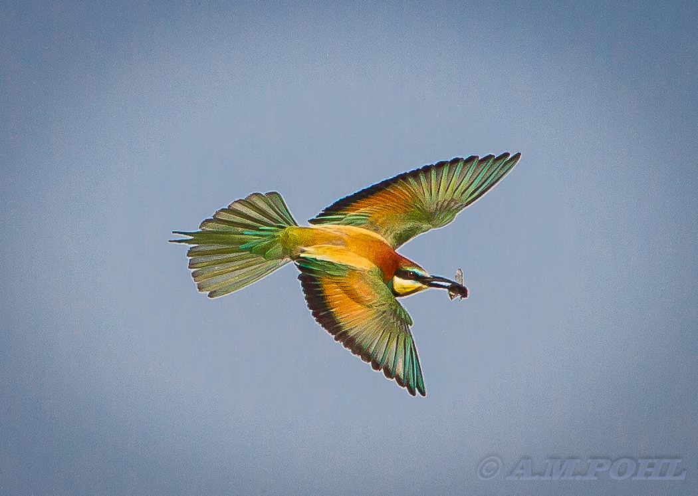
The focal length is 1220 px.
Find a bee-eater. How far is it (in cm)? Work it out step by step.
Pixel: (348, 253)
Opposite edges: (192, 276), (510, 169)
Apparent size = sqrt((510 - 192)**2 + (276 - 169)**2) = 336 px
Actual size ~ 29.0 cm
Distance from the camera = focal length * actual size / apparent size = 1220 * 29.0 / 336 = 105.3 cm
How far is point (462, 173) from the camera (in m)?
1.053
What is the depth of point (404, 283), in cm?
100.8
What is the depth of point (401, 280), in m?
1.008
